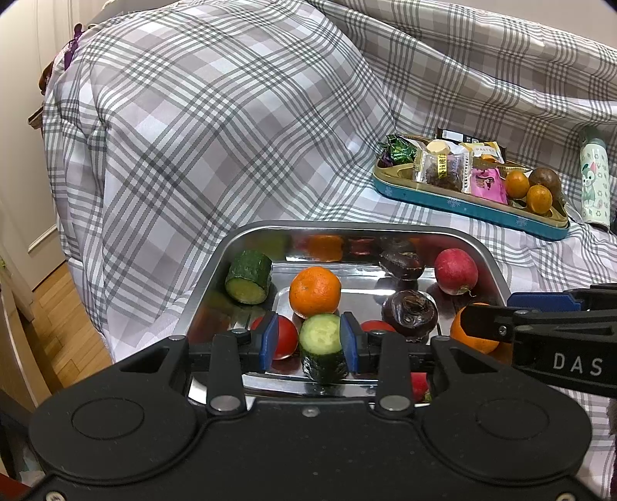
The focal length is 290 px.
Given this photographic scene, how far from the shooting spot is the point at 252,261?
0.23 meters

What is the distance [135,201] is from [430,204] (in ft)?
1.10

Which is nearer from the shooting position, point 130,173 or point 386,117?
point 130,173

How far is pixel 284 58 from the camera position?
32.8cm

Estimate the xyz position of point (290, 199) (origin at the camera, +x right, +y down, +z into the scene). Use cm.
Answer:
(-2.6, -6.1, 34.3)

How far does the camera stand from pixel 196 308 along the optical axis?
0.650 ft

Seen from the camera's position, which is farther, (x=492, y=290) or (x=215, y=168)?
(x=215, y=168)

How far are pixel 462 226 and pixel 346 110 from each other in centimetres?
24.3

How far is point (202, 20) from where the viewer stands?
0.885 ft

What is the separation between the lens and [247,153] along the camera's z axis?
0.970 ft

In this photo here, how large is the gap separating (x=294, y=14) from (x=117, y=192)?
1.429 feet

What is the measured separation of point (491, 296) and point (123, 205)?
32.2cm

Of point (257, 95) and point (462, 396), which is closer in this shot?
point (462, 396)

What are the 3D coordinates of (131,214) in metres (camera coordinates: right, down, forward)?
(-0.158, -0.032, 0.216)

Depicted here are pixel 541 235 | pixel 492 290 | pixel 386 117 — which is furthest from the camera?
pixel 386 117

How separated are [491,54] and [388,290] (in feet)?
1.55

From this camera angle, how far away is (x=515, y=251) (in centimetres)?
28.0

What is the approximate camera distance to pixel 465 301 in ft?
0.75

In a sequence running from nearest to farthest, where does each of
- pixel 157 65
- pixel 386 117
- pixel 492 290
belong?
pixel 492 290 < pixel 157 65 < pixel 386 117

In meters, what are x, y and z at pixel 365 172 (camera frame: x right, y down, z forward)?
(0.081, -0.117, 0.413)

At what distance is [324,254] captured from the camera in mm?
275

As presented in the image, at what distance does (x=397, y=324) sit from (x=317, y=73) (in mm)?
349

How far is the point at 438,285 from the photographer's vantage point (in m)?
0.25
